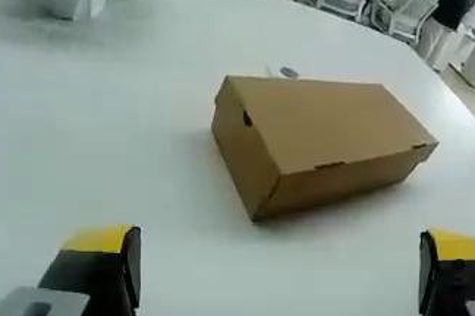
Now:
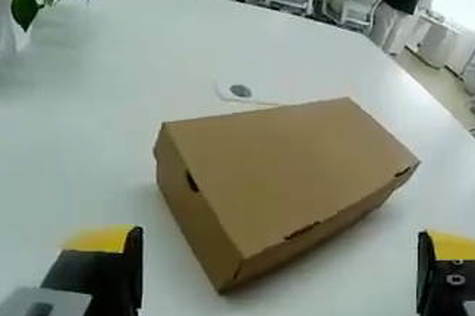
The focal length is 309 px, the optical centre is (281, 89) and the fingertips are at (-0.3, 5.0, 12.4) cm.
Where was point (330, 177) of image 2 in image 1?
[358, 136]
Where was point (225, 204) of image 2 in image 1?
[273, 135]
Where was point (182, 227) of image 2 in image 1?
[229, 164]
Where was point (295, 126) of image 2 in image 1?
[334, 97]
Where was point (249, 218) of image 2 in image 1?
[291, 149]
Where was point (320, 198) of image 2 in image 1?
[348, 147]
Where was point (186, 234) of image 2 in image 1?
[231, 170]
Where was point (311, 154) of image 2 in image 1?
[344, 116]
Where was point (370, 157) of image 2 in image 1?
[392, 129]
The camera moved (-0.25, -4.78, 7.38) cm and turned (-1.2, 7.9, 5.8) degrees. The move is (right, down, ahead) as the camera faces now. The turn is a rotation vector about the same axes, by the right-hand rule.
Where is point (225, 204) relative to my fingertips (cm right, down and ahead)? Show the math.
Same point in image 1: (273, 135)
Lens distortion: too large to triangulate
Estimated depth ~ 23.1 cm
Right of the camera ~ -4.5 cm
Down from the camera ~ 9.1 cm
From the fingertips = (right, down, depth) - fingertips = (-4.5, 9.1, 23.1) - (-0.3, 5.0, 12.4) = (-4.2, 4.1, 10.7) cm
If I closed now, would that point be between the fingertips? no
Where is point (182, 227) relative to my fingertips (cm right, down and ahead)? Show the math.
Same point in image 1: (229, 164)
Lens distortion: too large to triangulate
Estimated depth ~ 28.0 cm
Right of the camera ~ -10.0 cm
Down from the camera ~ 14.0 cm
From the fingertips = (right, down, depth) - fingertips = (-10.0, 14.0, 28.0) - (-0.3, 5.0, 12.4) = (-9.7, 9.0, 15.6) cm
If I closed now, would that point be between the fingertips? no
